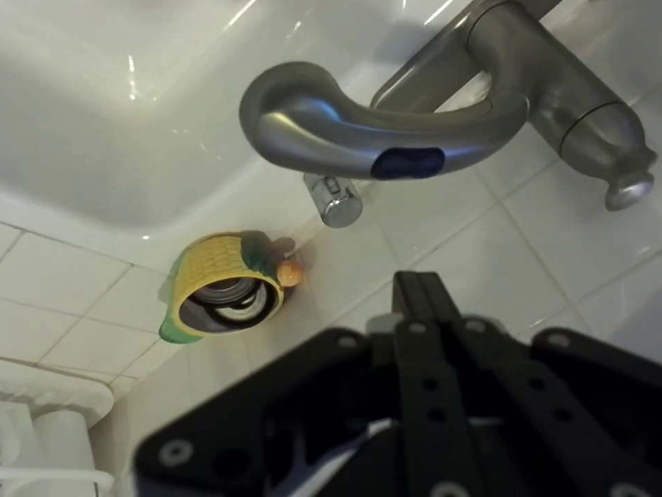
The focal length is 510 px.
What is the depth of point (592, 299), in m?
0.371
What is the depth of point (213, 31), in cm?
57.3
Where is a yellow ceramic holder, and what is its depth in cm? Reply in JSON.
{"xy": [216, 269], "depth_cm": 49.7}
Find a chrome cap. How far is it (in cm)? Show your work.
Pixel: (340, 206)
Opposite edges: (328, 226), (357, 197)
Size in pixels = √((357 − 328)² + (226 − 197)²) = 41 px
Physical size ≈ 3.9 cm
Distance from the camera = focal length × physical size / size in pixels = 510 × 3.9 / 41 = 48.5 cm
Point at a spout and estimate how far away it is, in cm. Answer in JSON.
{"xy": [340, 138], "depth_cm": 23.5}
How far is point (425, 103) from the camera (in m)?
0.477
